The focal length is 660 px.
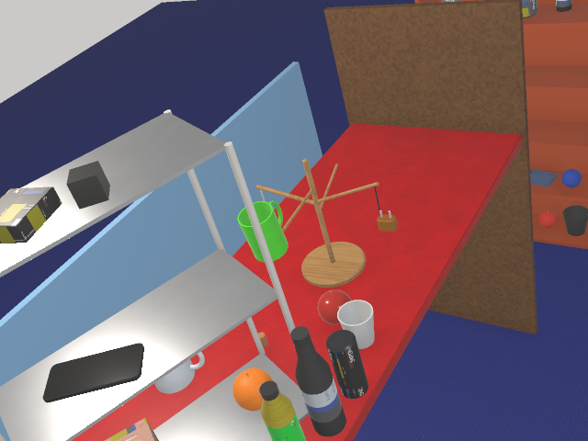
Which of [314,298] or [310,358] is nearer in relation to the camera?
[310,358]

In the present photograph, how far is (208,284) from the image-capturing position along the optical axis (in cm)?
112.6

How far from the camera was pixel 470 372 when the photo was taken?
2157 mm

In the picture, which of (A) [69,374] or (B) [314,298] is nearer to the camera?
(A) [69,374]

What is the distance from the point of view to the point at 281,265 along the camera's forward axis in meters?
1.584

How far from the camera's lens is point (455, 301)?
2324 millimetres

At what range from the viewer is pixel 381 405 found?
7.010ft

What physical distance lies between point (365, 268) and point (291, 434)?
503 millimetres

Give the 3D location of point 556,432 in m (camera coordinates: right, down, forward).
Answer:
(0.755, 0.610, 1.917)

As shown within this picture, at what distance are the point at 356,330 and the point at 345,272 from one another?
237 millimetres

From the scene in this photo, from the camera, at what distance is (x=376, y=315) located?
4.514 ft

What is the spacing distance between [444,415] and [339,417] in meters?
1.011

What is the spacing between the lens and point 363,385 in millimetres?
1205

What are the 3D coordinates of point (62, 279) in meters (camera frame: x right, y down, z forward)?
(-0.504, 0.129, 1.437)

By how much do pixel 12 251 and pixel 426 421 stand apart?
1.562 meters

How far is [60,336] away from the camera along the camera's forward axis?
1453 mm

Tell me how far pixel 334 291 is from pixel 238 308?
354 mm

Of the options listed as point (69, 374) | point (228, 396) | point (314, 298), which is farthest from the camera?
point (314, 298)

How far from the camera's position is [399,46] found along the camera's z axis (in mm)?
1817

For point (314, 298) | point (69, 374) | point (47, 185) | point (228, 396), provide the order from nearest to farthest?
point (47, 185) → point (69, 374) → point (228, 396) → point (314, 298)

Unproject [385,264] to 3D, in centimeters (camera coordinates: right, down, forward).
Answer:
(20.6, 9.9, 149.9)

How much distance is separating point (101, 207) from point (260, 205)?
68.5 centimetres
